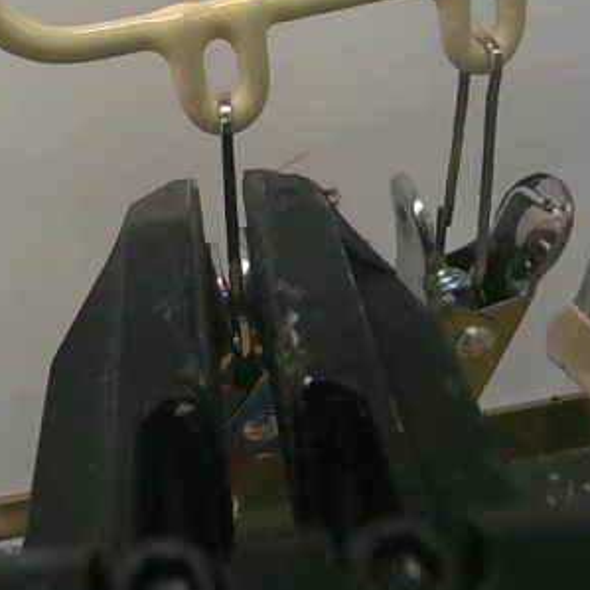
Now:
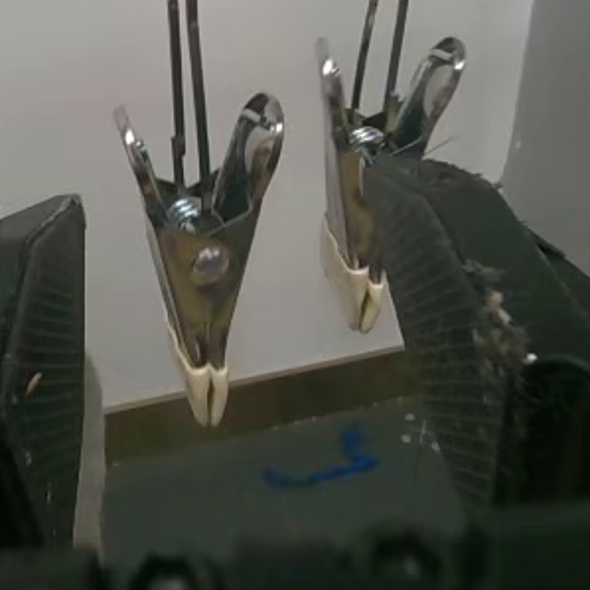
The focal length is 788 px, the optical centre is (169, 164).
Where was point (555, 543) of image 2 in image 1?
on the gripper
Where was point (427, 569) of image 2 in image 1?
on the gripper
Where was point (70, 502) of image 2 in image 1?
on the gripper
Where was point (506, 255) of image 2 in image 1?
on the gripper
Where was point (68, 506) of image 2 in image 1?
on the gripper
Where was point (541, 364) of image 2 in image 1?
on the gripper
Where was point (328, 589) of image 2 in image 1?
on the gripper
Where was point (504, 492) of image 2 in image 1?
on the gripper
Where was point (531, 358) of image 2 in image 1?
on the gripper
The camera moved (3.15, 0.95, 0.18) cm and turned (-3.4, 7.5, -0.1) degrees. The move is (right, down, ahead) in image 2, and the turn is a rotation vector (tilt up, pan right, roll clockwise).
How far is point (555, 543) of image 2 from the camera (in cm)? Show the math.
Same point in image 1: it moves with the camera, so can't triangulate
Depth: about 5.4 cm
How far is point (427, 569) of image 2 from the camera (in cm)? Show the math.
Same point in image 1: it moves with the camera, so can't triangulate
Depth: about 5.4 cm
